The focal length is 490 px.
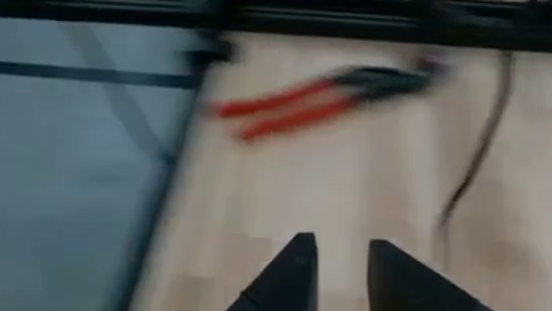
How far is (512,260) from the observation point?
330 millimetres

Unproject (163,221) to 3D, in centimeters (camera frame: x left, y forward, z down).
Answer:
(8.2, 35.8, 4.9)

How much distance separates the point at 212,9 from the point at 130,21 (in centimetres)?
9.6

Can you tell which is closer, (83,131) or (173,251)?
(173,251)

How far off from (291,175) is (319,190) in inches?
1.07

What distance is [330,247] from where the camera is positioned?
0.340 metres

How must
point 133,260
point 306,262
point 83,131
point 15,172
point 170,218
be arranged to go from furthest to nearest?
point 83,131 → point 15,172 → point 170,218 → point 133,260 → point 306,262

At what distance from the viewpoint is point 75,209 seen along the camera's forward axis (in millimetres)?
1318

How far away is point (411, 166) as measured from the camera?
39.4cm

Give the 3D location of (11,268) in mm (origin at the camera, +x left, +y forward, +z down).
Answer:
(642, 1194, 275)

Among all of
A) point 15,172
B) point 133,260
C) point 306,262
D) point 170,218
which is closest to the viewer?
point 306,262

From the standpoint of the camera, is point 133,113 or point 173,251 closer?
point 173,251

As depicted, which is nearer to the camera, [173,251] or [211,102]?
[173,251]

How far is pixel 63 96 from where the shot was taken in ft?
5.409

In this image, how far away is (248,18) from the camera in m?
0.528

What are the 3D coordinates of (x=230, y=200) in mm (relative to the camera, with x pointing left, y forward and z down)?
(34, 371, 35)

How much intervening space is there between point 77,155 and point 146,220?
120.4 centimetres

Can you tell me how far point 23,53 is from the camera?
183.0 centimetres

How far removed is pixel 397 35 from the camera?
1.696 ft

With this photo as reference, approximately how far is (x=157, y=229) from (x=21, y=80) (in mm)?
1603

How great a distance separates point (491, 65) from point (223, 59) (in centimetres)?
27.3

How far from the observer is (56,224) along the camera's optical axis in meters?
1.283

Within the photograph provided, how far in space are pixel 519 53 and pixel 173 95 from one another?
1.289 metres
